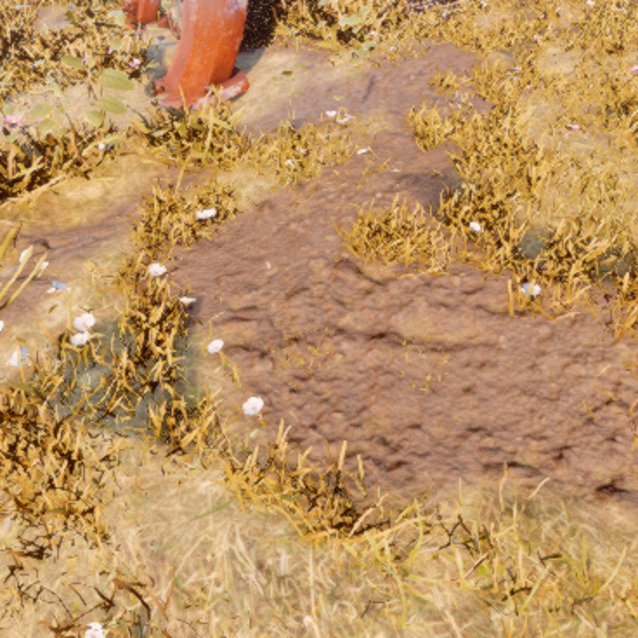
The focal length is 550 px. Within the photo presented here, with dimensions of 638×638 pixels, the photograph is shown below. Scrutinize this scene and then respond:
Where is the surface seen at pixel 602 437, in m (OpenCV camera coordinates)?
(2.47, 1.00, 5.60)

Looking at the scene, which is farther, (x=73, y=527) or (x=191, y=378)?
(x=191, y=378)

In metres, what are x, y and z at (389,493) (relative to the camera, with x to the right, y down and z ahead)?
(0.55, 1.43, 5.13)

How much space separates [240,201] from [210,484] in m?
4.88

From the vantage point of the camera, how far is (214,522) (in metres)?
4.69

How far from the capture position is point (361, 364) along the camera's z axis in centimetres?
626

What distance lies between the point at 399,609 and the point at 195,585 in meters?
1.47

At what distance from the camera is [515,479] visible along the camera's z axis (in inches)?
208

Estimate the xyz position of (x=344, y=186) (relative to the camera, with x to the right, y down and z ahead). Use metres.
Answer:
(0.37, -2.12, 8.69)

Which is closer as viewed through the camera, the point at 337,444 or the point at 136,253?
the point at 337,444

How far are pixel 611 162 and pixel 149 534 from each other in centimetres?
815

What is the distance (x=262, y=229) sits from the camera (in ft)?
26.9

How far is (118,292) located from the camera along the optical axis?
709cm

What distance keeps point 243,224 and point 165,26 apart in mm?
13988

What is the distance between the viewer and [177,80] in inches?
487

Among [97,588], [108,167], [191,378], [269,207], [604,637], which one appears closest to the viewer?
[604,637]

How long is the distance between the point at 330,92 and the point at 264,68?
2.92 meters

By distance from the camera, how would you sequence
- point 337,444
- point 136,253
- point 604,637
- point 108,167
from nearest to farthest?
point 604,637 < point 337,444 < point 136,253 < point 108,167

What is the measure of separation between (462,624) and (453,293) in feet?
11.8

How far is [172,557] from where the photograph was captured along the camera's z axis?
453 cm

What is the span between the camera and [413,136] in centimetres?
994

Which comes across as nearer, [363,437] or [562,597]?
[562,597]

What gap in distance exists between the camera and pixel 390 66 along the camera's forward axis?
12.2m
